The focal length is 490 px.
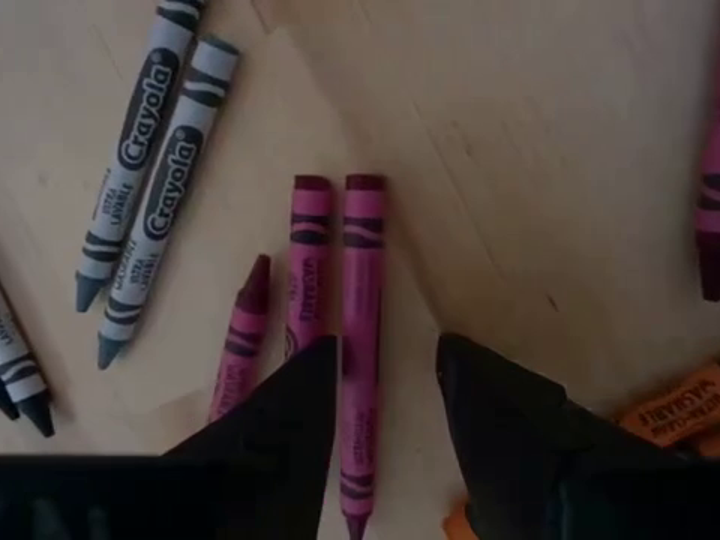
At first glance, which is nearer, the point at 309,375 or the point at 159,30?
the point at 309,375

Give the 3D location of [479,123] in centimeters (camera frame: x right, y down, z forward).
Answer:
(2.4, -2.9, 9.8)

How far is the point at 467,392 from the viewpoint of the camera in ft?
0.295

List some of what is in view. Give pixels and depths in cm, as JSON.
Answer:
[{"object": "bench", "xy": [548, 165], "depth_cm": 9.6}]

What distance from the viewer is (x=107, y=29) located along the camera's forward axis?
115mm

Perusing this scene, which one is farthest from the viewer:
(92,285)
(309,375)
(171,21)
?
(92,285)

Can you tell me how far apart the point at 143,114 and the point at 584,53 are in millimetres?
93

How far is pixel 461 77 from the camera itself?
3.82 inches

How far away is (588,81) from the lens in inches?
3.60

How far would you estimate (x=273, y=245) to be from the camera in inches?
4.53

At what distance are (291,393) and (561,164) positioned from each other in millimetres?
67

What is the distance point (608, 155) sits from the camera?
9.3 cm

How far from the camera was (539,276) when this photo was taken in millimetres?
101

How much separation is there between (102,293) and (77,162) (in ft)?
0.115

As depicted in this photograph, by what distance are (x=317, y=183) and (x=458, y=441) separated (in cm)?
6.1

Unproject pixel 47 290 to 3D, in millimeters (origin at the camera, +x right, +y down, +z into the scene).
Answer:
(-89, 6, 137)

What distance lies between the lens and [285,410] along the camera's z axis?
68mm

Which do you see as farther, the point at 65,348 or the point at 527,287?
the point at 65,348
